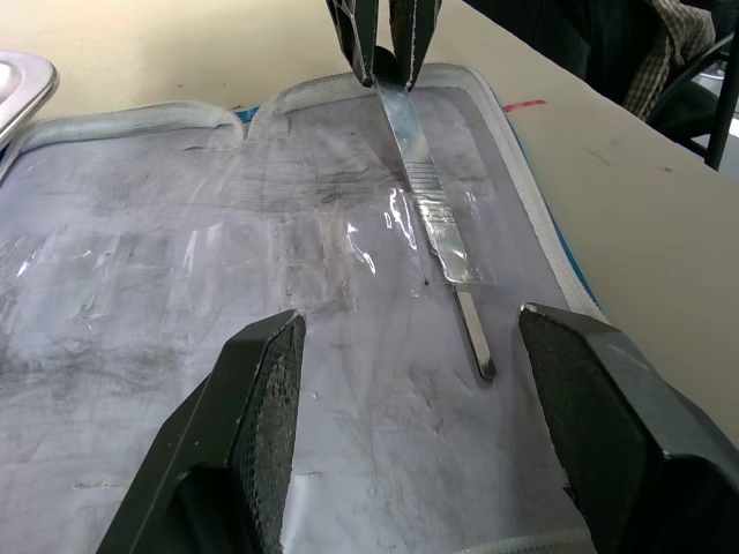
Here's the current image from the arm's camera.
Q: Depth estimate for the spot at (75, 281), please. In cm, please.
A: 12 centimetres
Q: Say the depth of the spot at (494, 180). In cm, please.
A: 13 centimetres
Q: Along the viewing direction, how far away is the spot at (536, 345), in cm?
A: 8 centimetres
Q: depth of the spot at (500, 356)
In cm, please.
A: 10 centimetres
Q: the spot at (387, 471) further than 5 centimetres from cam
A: Yes
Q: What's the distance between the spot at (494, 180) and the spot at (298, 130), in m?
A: 0.07 metres
